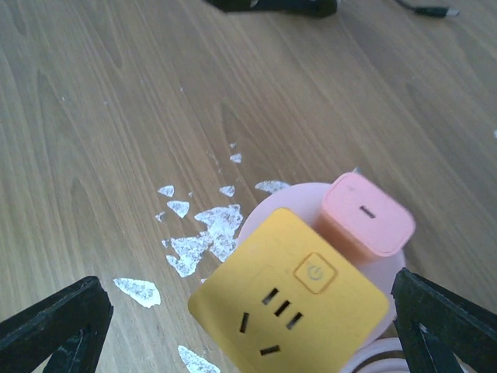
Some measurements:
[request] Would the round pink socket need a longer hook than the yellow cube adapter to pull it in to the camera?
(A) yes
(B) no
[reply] (A)
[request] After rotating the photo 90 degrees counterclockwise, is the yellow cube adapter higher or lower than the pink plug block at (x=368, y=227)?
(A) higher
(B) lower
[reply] (B)
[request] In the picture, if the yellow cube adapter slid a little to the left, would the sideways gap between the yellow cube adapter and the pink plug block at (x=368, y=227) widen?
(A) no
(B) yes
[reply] (B)
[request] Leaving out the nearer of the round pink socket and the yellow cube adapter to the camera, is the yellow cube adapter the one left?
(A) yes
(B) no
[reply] (B)
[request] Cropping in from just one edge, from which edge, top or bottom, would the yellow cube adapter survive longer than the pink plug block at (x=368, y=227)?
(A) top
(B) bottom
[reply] (A)
